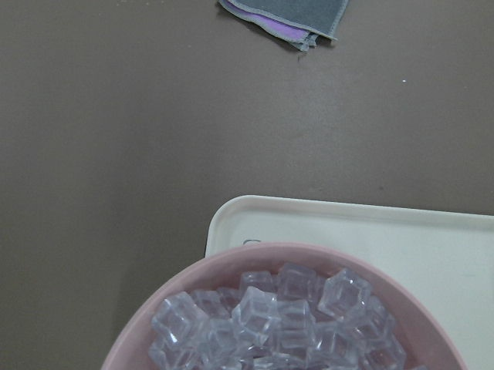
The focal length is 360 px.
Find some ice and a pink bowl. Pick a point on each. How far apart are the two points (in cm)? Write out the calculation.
Ice: pixel (347, 292), depth ≈ 21.2 cm
Pink bowl: pixel (428, 346), depth ≈ 20.3 cm
Gap across the image ≈ 5.2 cm
Depth gap = 21.2 - 20.3 = 0.9 cm
Total distance = sqrt(gap across the image^2 + depth gap^2) = sqrt(5.2^2 + 0.9^2) = 5.3 cm
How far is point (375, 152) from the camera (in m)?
0.338
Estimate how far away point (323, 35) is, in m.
0.378
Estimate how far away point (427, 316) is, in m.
0.196
